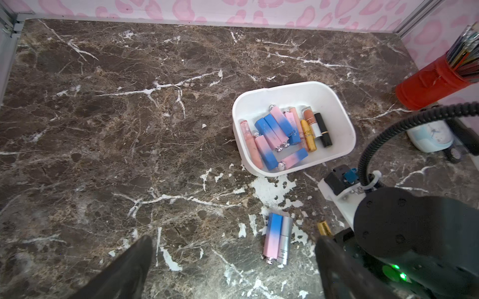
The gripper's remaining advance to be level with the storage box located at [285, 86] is 12 inches.
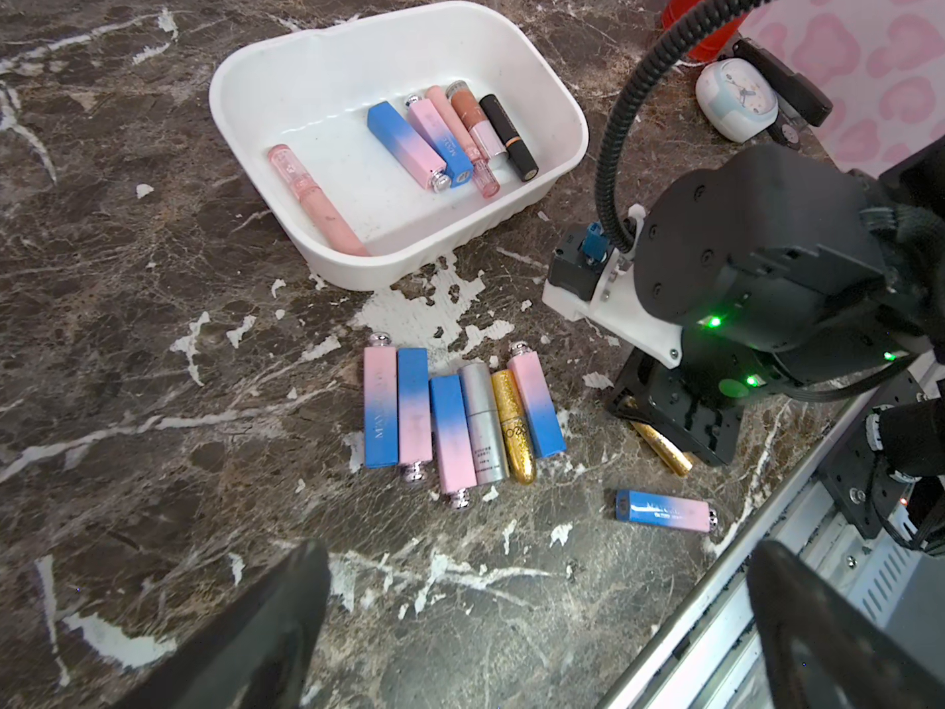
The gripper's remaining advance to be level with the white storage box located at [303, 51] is 11 inches.
